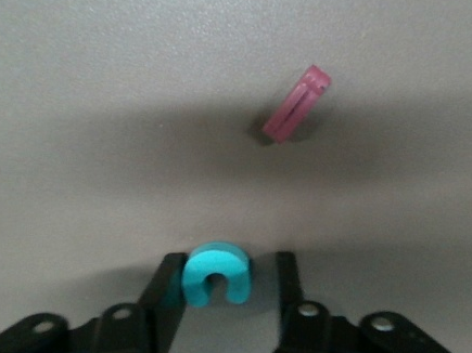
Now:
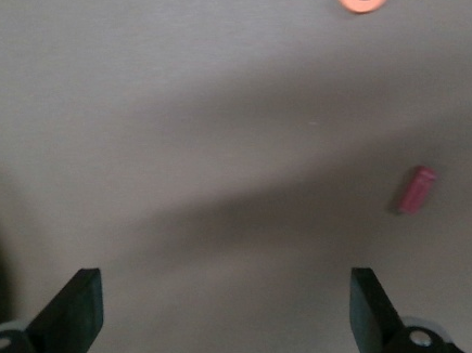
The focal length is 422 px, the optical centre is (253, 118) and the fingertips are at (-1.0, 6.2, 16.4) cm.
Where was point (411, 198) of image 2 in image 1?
[283, 118]
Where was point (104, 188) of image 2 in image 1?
out of view
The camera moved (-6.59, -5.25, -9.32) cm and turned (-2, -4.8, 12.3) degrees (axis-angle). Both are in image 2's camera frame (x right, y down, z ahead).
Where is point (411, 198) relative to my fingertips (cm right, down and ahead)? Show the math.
In image 1: (283, 118)
Lens distortion: small
Corrected for the turn = (283, 118) rotated by (2, 4.8, -12.3) degrees = (316, 93)
Parallax in y = 93 - 198 = -105 px
Pixels from centre = 93 - 118 = -25 px
Depth = (focal length * move down - pixels from centre * move ahead) / parallax = (422 * (-5.25) - (-25) * (-9.32)) / (-105) = (-2215.5 - 233) / (-105) = -2448.5 / (-105) = 23.3 cm
Right of the camera = (x - centre x) * depth / focal length = (411 - 253) * 23.3 / 422 = 8.7 cm
Down from the camera = (y - centre y) * depth / focal length = (198 - 118) * 23.3 / 422 = 4.4 cm
Offset = (right, down, depth) - fingertips = (8.7, 4.4, 23.3) - (-1.0, 6.2, 16.4) = (9.7, -1.8, 6.9) cm
Is that point where the fingertips would close? no
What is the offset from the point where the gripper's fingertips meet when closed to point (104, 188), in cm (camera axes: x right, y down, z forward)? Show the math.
In image 1: out of view, so can't triangulate
Depth: about 24.1 cm
Right of the camera = (x - centre x) * depth / focal length = (104 - 253) * 24.1 / 422 = -8.5 cm
Down from the camera = (y - centre y) * depth / focal length = (188 - 118) * 24.1 / 422 = 4.0 cm
Offset = (right, down, depth) - fingertips = (-8.5, 4.0, 24.1) - (-1.0, 6.2, 16.4) = (-7.5, -2.2, 7.7) cm
Is that point where the fingertips would close? no
